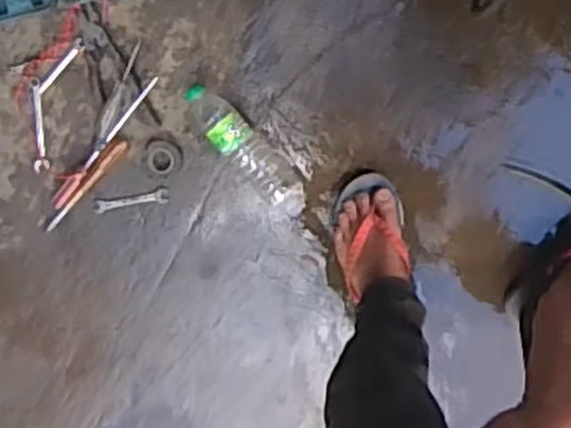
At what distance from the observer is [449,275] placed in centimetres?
131.9

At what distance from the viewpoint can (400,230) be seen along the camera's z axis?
50.58 inches

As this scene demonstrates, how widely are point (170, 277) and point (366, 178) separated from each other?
34.4cm

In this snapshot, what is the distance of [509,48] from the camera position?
1.256 meters

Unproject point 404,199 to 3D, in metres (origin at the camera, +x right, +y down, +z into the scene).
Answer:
(0.179, -0.025, 1.296)

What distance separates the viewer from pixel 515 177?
125.7 centimetres

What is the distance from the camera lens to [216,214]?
4.269 feet

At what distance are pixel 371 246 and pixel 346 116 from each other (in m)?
0.200

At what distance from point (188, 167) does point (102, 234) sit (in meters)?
0.178

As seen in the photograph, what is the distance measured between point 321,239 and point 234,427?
0.338m

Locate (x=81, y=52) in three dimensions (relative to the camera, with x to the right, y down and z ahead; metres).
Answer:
(-0.313, -0.247, 1.250)

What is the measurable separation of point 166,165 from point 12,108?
25.6cm

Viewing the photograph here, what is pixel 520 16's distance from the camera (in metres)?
1.243

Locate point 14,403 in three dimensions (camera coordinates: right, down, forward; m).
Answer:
(-0.439, 0.302, 1.362)

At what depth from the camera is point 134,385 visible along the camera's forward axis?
1.361 meters

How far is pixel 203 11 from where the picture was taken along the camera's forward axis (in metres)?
1.245

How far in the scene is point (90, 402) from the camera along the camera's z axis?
1361mm

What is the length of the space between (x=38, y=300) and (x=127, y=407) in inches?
8.79
